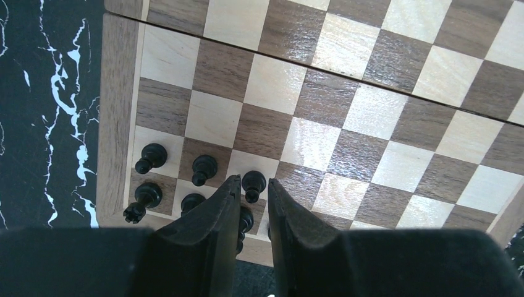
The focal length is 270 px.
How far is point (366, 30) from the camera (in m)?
0.142
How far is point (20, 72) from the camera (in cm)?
17.9
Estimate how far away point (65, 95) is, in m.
0.183
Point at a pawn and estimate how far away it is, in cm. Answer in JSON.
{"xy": [153, 159], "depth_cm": 16.1}
